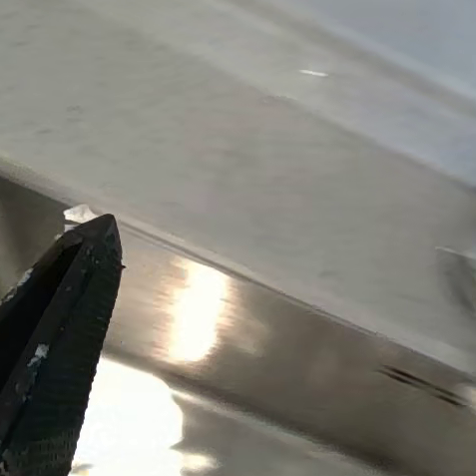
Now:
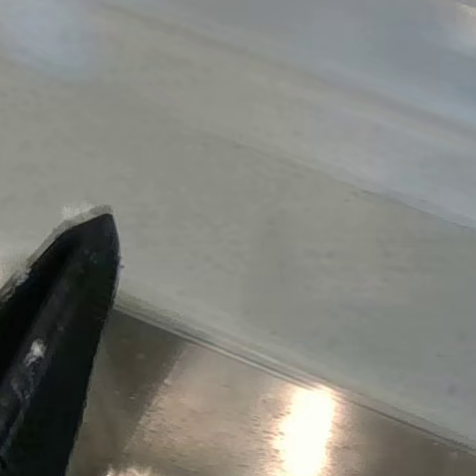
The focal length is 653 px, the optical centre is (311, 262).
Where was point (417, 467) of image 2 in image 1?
[300, 335]
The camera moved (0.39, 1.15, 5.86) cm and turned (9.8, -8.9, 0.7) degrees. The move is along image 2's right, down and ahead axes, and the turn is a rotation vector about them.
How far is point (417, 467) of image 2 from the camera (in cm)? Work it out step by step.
Match in image 1: (300, 335)
Lens distortion: small
Corrected for the turn = (300, 335) rotated by (-9.8, 8.9, -0.7) degrees = (405, 452)
Parallax in y = 452 - 467 = -15 px
Pixels from centre = 452 - 262 = 190 px
Depth = (focal length * move down - pixels from centre * move ahead) / parallax = (653 * 1.15 - 190 * 5.86) / (-15) = (750.95 - 1113.4) / (-15) = -362.45 / (-15) = 24.2 cm
